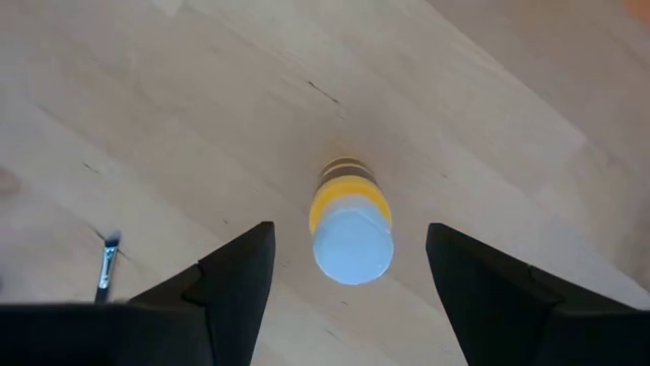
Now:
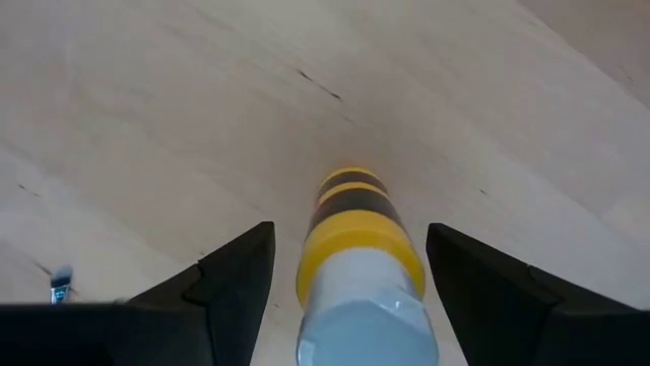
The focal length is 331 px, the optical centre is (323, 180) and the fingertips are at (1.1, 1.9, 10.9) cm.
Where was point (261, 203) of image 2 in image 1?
[275, 184]
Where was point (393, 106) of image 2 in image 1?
[378, 109]
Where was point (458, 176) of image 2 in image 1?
[426, 163]
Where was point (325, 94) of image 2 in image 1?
[328, 99]
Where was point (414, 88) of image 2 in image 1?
[394, 96]
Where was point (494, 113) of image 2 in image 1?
[451, 115]
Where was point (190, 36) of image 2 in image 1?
[225, 52]
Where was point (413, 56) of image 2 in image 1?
[393, 71]
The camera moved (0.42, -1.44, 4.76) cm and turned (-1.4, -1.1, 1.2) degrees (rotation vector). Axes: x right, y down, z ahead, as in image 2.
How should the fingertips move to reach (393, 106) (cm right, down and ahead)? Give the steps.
Same point in image 1: (378, 109)
Lens distortion: small
With the camera's turn undone = (378, 109) rotated by (1.4, 1.1, -1.2) degrees = (383, 99)
Shift in x = 383 - 393 = -10 px
Pixels from centre = 383 - 323 = 60 px
Depth = (focal length * move right - pixels from centre * move ahead) / shift = (331 * 0.42 - 60 * 4.76) / (-10) = (139.02 - 285.6) / (-10) = -146.58 / (-10) = 14.7 cm
Right of the camera = (x - centre x) * depth / focal length = (393 - 323) * 14.7 / 331 = 3.1 cm
Down from the camera = (y - centre y) * depth / focal length = (106 - 180) * 14.7 / 331 = -3.3 cm
Offset = (right, down, depth) - fingertips = (3.1, -3.3, 14.7) - (1.1, 1.9, 10.9) = (2.0, -5.2, 3.8) cm
If I closed now, would that point be between the fingertips? no
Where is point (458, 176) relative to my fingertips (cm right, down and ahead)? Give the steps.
Same point in image 1: (426, 163)
Lens distortion: small
With the camera's turn undone = (426, 163) rotated by (1.4, 1.1, -1.2) degrees = (433, 153)
Shift in x = 433 - 458 = -25 px
Pixels from centre = 433 - 323 = 110 px
Depth = (focal length * move right - pixels from centre * move ahead) / shift = (331 * 0.42 - 110 * 4.76) / (-25) = (139.02 - 523.6) / (-25) = -384.58 / (-25) = 15.4 cm
Right of the camera = (x - centre x) * depth / focal length = (458 - 323) * 15.4 / 331 = 6.3 cm
Down from the camera = (y - centre y) * depth / focal length = (176 - 180) * 15.4 / 331 = -0.2 cm
Offset = (right, down, depth) - fingertips = (6.3, -0.2, 15.4) - (1.1, 1.9, 10.9) = (5.2, -2.1, 4.5) cm
If I closed now, would that point be between the fingertips? no
